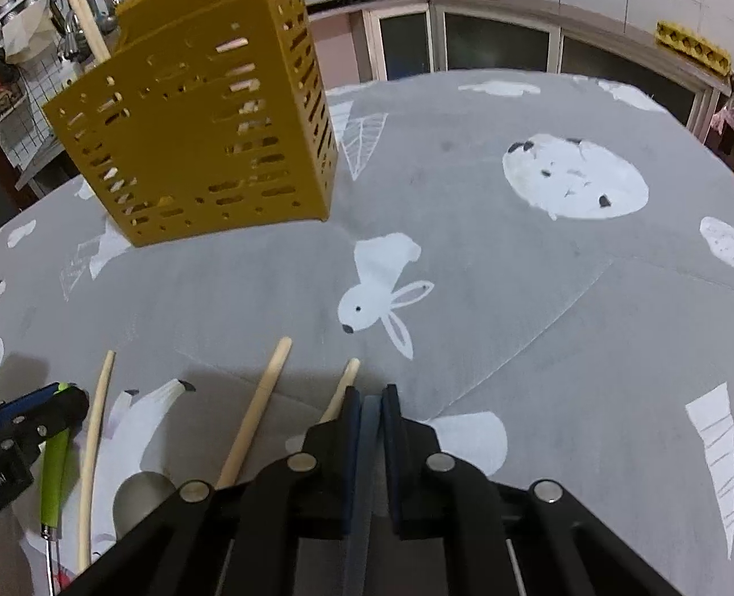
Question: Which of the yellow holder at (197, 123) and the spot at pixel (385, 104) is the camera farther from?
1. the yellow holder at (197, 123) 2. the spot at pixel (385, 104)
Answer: 2

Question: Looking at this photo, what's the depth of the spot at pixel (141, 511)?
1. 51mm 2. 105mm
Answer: 2

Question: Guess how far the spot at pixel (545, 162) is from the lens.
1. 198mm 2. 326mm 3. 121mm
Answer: 1

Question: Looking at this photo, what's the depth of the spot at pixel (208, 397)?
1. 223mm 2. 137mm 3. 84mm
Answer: 2

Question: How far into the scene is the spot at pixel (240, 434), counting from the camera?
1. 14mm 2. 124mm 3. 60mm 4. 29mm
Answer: 2

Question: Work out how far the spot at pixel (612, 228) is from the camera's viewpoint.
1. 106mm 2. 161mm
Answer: 2

